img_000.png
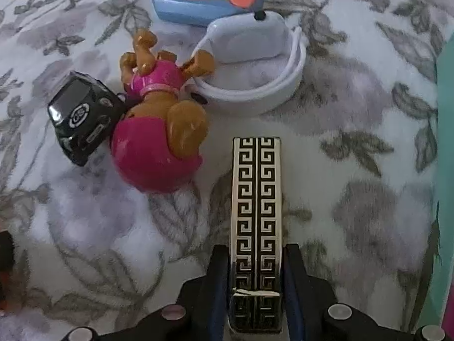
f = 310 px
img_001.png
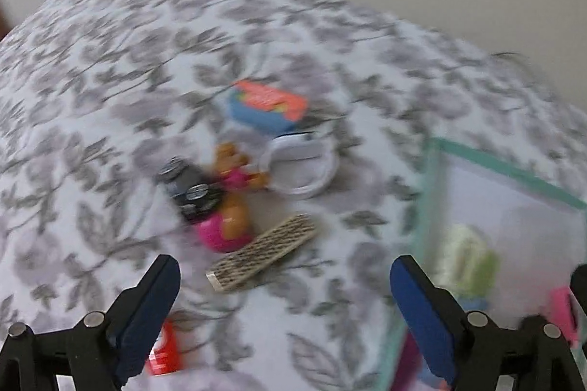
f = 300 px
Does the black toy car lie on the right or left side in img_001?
left
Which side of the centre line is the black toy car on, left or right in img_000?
left
